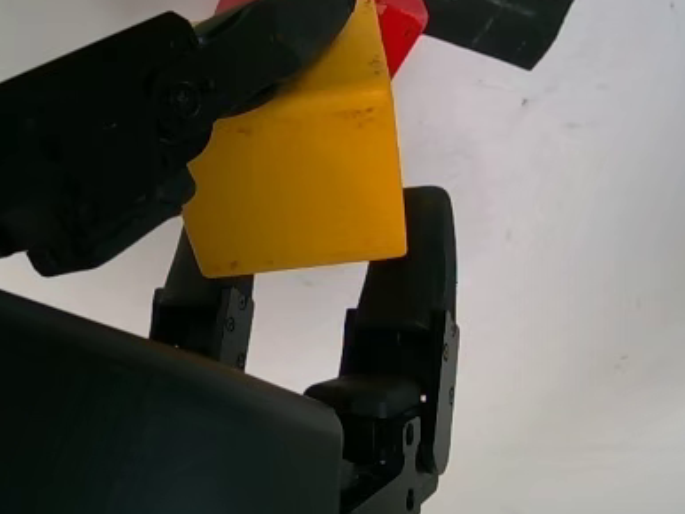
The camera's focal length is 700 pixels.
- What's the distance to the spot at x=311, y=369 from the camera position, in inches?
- 15.2 in
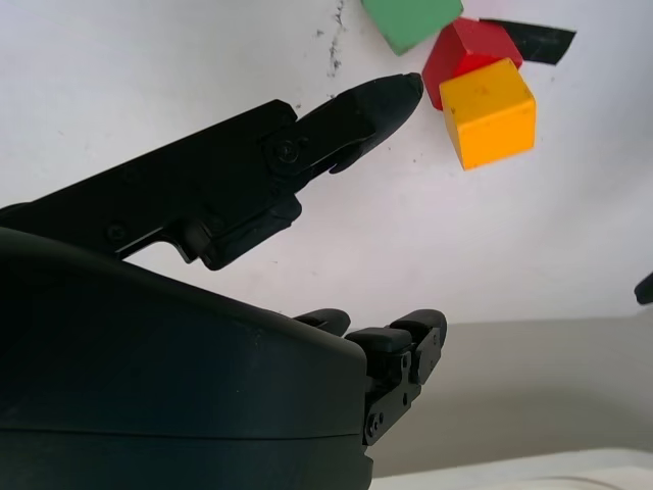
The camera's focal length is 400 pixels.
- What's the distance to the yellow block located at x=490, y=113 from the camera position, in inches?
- 9.8 in
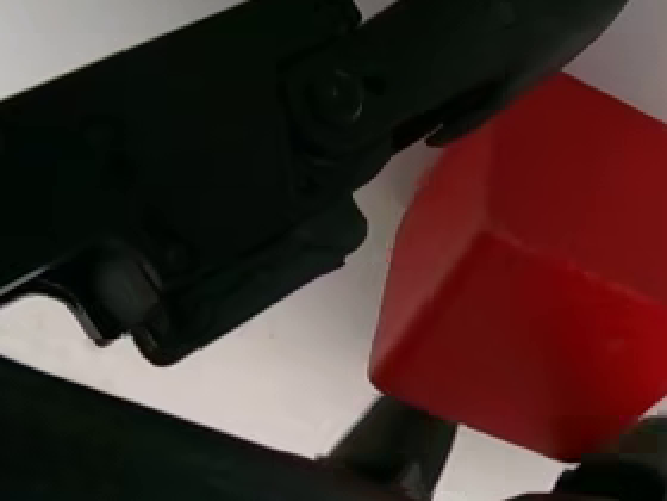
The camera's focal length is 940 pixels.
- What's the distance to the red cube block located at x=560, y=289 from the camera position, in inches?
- 5.4 in
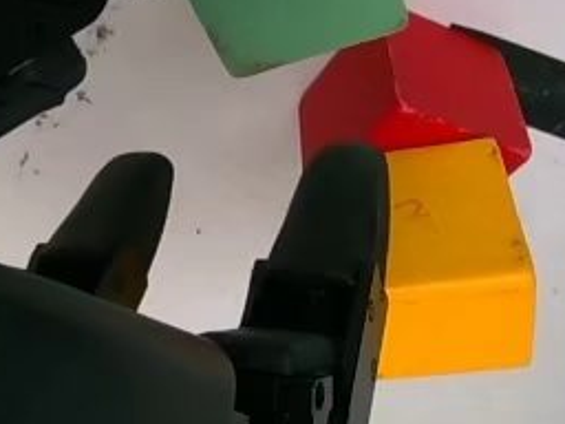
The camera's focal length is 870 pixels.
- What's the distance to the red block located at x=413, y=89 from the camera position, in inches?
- 9.6 in
